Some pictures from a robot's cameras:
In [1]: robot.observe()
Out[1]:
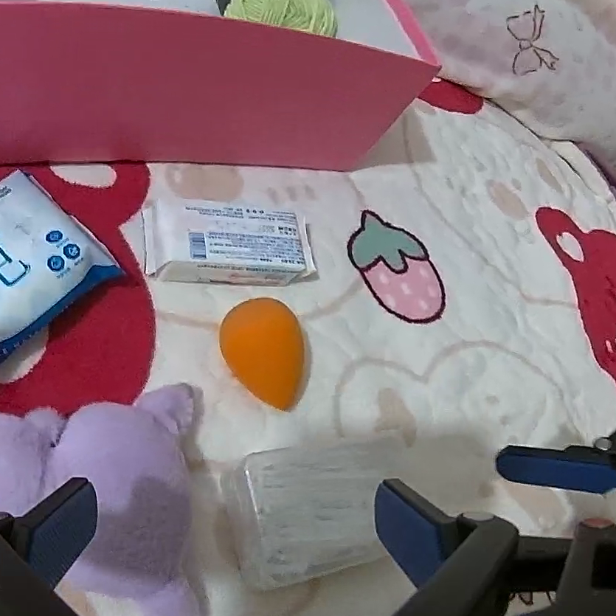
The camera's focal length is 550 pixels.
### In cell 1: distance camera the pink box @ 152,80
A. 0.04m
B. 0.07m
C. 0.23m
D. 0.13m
C.

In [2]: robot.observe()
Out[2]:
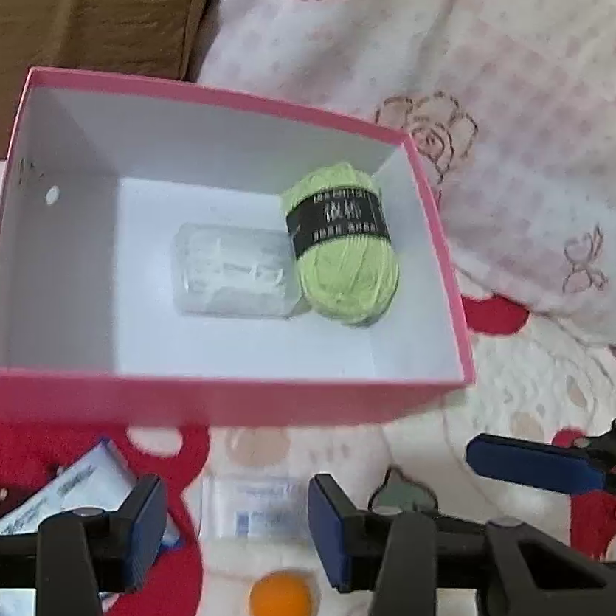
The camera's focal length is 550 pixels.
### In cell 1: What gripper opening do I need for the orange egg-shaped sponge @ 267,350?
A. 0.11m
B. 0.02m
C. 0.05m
C.

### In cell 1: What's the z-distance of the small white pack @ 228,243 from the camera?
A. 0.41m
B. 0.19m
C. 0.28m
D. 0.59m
C.

